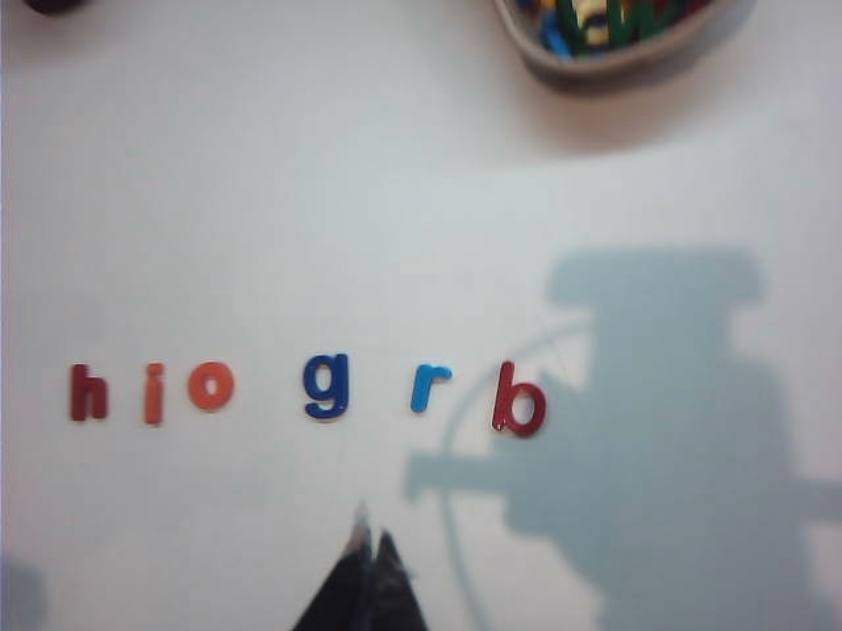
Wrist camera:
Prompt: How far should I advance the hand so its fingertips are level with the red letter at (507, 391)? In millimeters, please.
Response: ~156 millimeters

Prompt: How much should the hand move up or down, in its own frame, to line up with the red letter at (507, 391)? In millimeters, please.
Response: 93 millimeters down

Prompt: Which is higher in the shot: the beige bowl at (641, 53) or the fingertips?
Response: the beige bowl at (641, 53)

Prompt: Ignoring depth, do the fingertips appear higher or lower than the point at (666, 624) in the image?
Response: higher

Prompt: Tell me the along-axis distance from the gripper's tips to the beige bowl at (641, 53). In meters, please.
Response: ~0.206 meters

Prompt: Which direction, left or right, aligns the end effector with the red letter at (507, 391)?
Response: right

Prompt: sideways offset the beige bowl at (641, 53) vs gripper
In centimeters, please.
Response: 9.2 centimeters to the right

